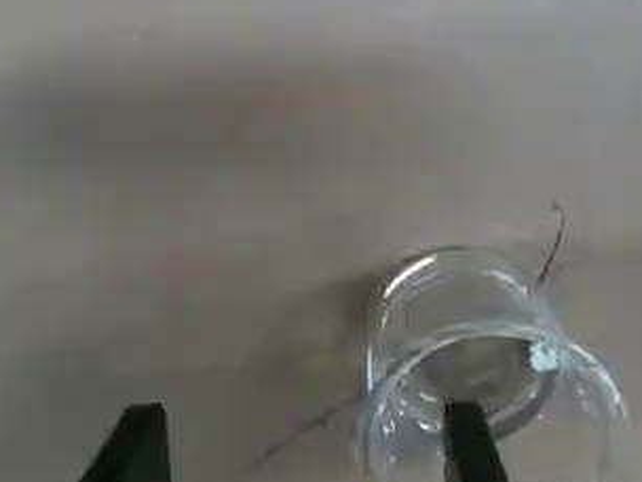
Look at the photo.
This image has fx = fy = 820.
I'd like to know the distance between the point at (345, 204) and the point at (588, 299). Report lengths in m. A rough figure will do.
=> Around 0.06 metres
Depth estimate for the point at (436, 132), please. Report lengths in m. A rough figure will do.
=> Around 0.19 metres
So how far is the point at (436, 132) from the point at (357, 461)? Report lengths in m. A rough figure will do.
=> Around 0.09 metres
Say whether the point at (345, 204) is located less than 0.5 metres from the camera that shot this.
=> Yep
